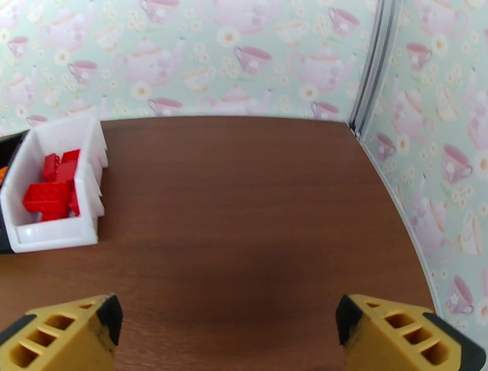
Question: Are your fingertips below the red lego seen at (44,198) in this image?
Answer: Yes.

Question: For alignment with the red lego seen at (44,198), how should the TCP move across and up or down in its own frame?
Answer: To center the red lego seen at (44,198) on the tool axis, the gripper moves 22.5 centimeters to the left and 3.3 centimeters down.

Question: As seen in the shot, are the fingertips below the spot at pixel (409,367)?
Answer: No.

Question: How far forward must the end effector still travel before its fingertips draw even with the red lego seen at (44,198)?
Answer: About 14.5 centimeters.

